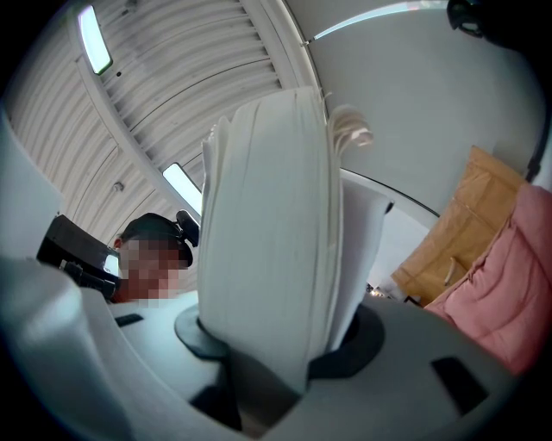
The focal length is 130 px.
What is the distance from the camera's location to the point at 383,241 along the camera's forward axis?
151.9 cm

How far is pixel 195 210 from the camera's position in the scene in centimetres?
130.7

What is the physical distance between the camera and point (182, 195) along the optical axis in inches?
45.60

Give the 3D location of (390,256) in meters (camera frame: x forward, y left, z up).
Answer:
(1.487, -1.675, -0.549)

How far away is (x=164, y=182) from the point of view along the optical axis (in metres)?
1.19

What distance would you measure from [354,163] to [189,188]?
2036 millimetres

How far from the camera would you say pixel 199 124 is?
45.85 inches

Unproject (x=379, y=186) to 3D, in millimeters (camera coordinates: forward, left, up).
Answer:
(1333, -1286, 396)

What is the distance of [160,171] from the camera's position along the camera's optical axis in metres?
1.22

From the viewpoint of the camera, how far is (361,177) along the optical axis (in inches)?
60.60

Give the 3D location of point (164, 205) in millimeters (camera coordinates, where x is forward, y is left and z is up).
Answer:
(1470, 1517, 180)

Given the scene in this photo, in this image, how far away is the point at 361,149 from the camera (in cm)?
129.2

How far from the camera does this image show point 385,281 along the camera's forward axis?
1765 mm

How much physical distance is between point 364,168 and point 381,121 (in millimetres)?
654
